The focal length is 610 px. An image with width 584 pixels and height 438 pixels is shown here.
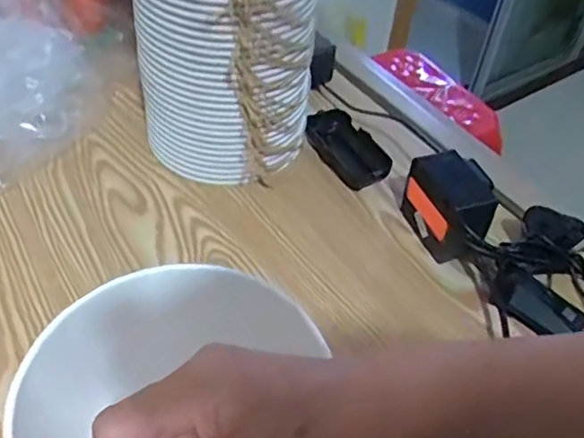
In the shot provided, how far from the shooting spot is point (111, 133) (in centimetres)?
66.8

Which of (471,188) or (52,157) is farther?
(52,157)

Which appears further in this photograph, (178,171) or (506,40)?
(506,40)

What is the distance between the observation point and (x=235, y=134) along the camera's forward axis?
57.7cm

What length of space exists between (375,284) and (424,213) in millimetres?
85

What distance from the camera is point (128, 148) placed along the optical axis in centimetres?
65.0

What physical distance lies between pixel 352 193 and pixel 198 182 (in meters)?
0.157

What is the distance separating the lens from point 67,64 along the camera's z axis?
0.660 metres

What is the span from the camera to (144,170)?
0.626 metres

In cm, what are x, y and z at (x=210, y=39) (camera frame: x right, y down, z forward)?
(-6.8, -14.8, 50.9)

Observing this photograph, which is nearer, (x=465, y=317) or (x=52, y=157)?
(x=465, y=317)

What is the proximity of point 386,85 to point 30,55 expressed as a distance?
421mm

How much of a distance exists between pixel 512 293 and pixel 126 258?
338 millimetres

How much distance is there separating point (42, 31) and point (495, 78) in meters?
2.337

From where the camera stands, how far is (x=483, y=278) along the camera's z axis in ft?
1.794

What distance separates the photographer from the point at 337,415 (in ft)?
0.821

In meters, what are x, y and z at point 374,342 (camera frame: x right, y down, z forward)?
(0.068, 0.102, 0.505)

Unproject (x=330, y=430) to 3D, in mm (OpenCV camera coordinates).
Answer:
(16, 85, 247)

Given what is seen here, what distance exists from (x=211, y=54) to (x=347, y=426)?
36.0 centimetres

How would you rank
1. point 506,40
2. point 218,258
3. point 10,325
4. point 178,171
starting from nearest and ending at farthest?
1. point 10,325
2. point 218,258
3. point 178,171
4. point 506,40

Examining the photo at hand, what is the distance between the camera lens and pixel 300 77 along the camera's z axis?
1.923 feet

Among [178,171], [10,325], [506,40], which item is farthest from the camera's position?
[506,40]

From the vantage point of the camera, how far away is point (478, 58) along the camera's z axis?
263.5cm
